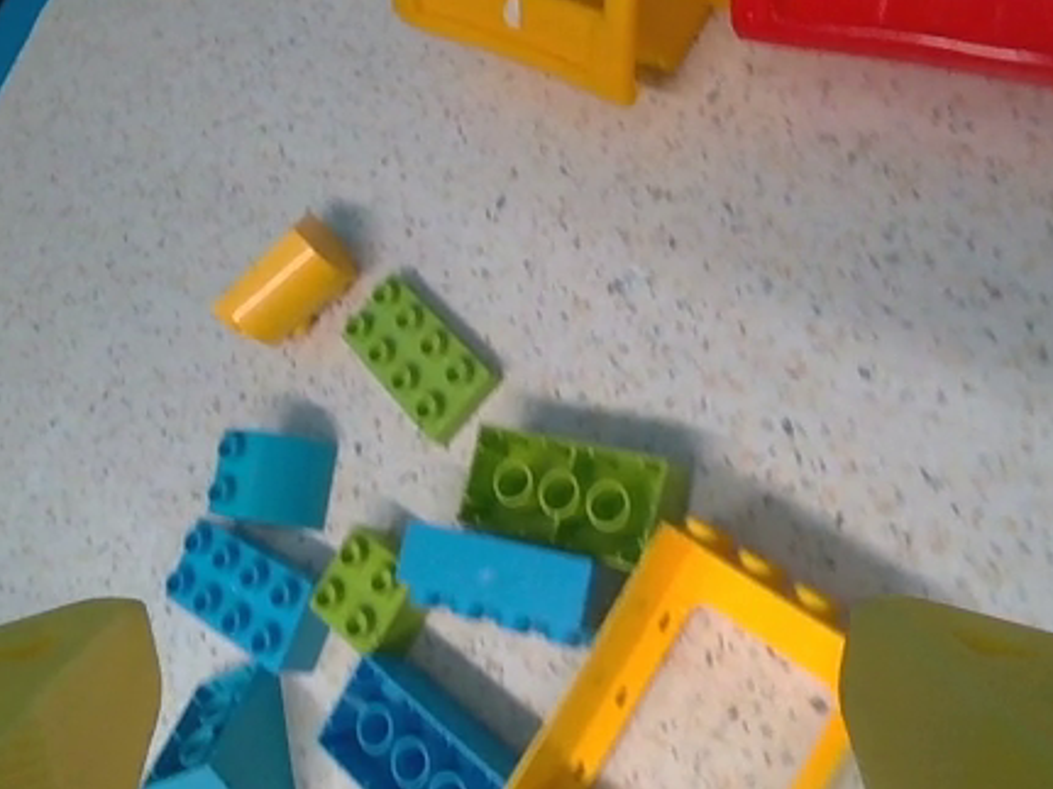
Prompt: I want to know how far the yellow lego @ <309, 269> is from the glossy studded green brick @ <438, 379>.
Response: 2.7 inches

Prompt: How much does the yellow lego @ <309, 269> measure along its longest side?
Response: 2.0 inches

Prompt: Quick one: is the yellow lego @ <309, 269> under 2.7 inches wide? Reply YES or NO.
Response: YES

Prompt: which of the blue brick @ <433, 768> and the yellow lego @ <309, 269> does the camera see from farther away
Response: the yellow lego

